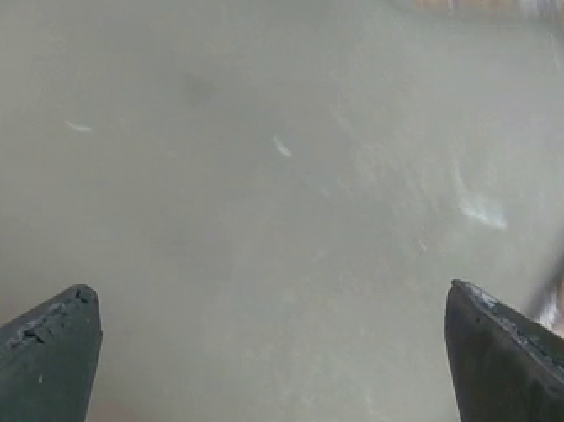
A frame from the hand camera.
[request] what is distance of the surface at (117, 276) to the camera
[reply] around 33 centimeters
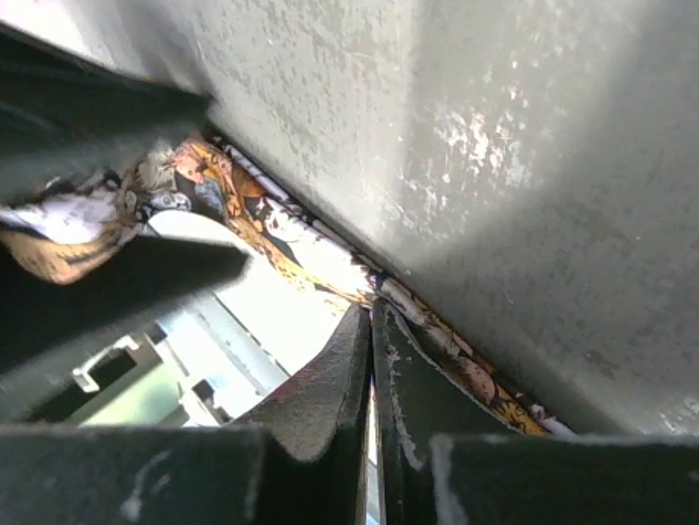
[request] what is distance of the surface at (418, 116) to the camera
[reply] around 9 centimeters
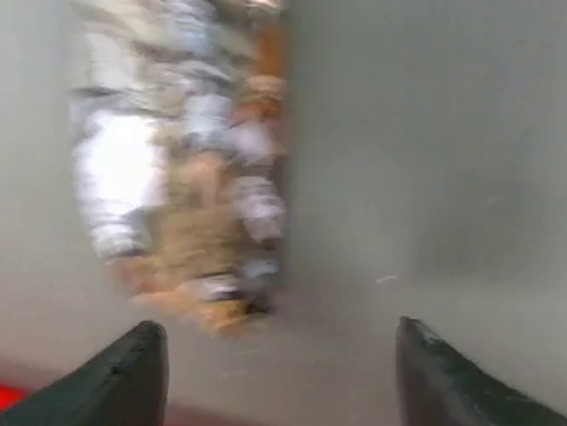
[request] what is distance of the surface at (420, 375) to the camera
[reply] around 13 centimeters
